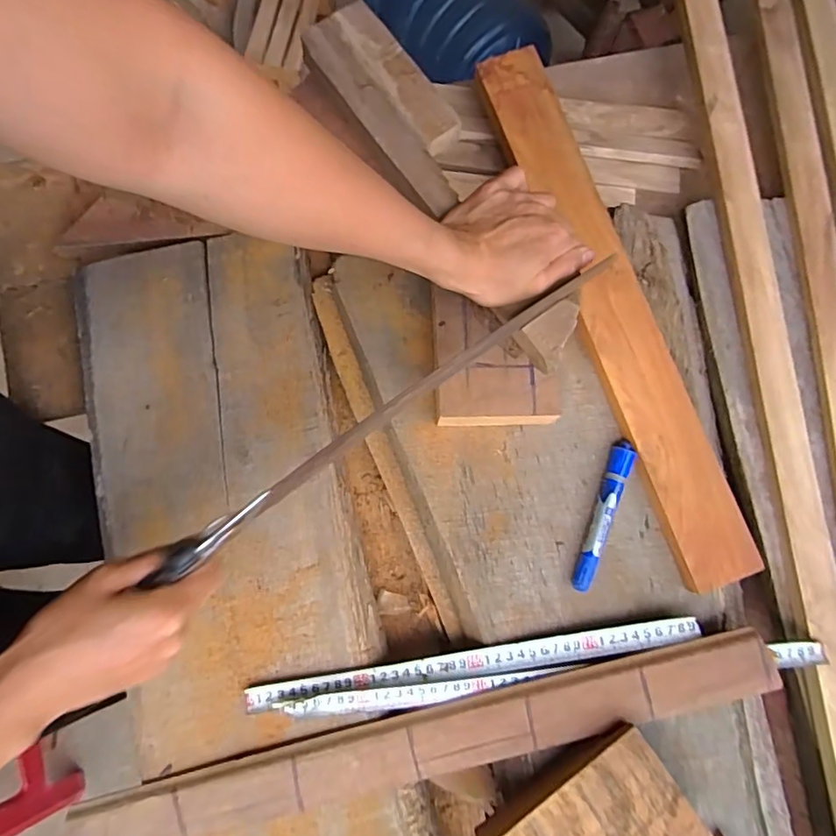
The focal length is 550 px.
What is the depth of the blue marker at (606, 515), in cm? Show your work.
Edges: (626, 440), (580, 592)
Physical span parallel to the image plane ≈ 14.2 cm
Apparent span = √((626 - 580)² + (592 - 440)²) = 159 px
Depth = focal length · physical span / apparent span = 550 · 14.2 / 159 = 49.1 cm
